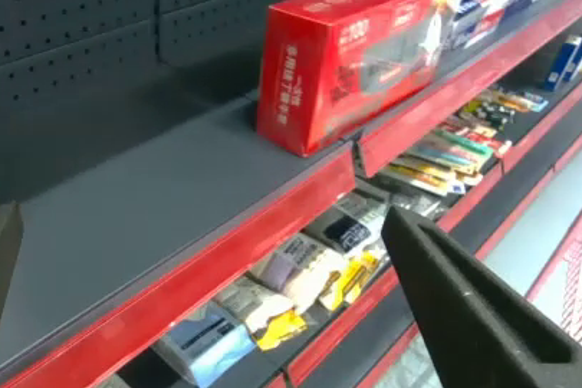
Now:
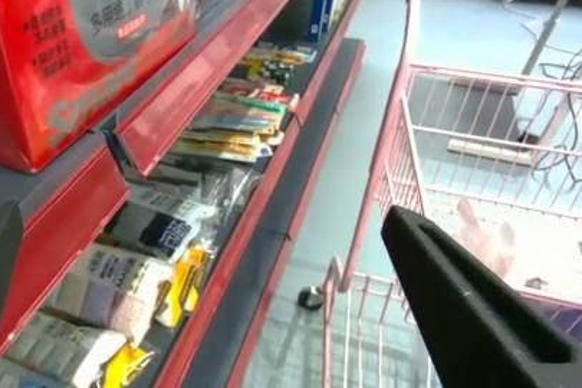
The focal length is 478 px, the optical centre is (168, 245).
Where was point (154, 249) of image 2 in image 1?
[334, 242]
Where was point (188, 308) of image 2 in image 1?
[348, 300]
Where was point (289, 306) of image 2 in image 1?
hidden
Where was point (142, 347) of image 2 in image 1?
[303, 316]
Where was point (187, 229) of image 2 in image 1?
[367, 234]
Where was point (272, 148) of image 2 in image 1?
[466, 187]
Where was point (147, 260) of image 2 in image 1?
[326, 250]
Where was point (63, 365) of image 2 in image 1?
[241, 307]
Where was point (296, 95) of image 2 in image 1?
[509, 142]
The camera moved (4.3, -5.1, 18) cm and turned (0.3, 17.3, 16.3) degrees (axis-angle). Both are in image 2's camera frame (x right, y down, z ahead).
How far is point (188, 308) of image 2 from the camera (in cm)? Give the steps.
Same point in image 1: (348, 300)
Lens distortion: small
Corrected for the turn = (348, 300) rotated by (-0.3, -17.3, -16.3) degrees = (205, 269)
Disparity in y = 269 - 308 = -39 px
Pixels from centre = 269 - 245 = 24 px
Depth = (focal length * move down - pixels from centre * move ahead) / disparity = (478 * (-5.1) - 24 * 18) / (-39) = (-2437.8 - 432) / (-39) = -2869.8 / (-39) = 73.6 cm
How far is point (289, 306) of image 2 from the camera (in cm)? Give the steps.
Same point in image 1: hidden, so can't triangulate
Depth ~ 135.0 cm
